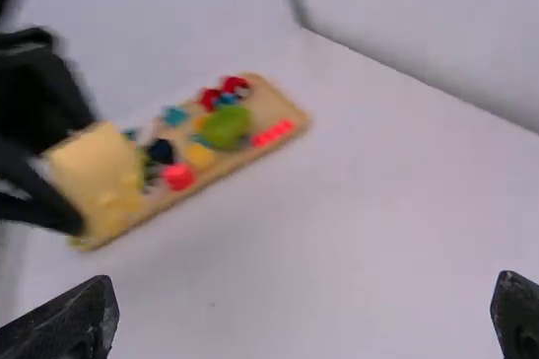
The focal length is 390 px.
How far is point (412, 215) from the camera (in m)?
0.406
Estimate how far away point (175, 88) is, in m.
0.845
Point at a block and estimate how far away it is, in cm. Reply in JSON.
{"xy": [177, 176], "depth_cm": 53.2}
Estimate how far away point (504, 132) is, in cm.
46.1
